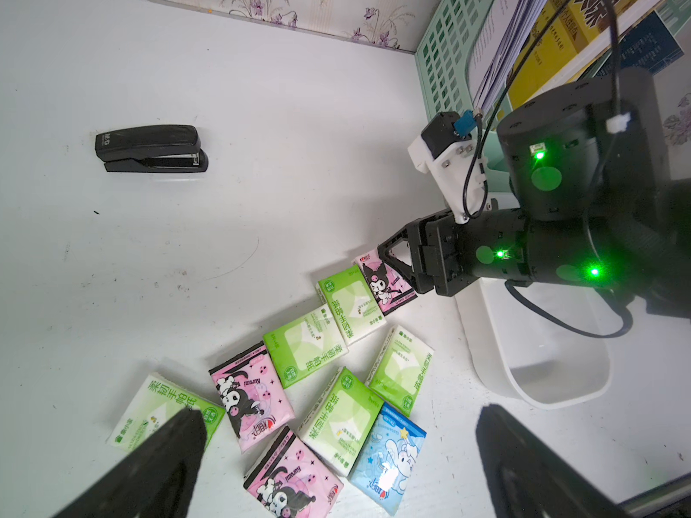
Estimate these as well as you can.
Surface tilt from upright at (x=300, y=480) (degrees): 84
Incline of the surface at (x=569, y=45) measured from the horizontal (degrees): 82
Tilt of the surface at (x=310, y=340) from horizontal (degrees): 0
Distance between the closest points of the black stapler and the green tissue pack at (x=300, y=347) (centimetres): 20.1
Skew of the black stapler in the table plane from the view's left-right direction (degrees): 13
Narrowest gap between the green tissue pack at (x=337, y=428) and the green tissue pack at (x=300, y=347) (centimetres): 1.2
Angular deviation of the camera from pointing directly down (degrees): 27
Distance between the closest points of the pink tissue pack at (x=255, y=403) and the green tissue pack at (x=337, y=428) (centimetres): 1.1
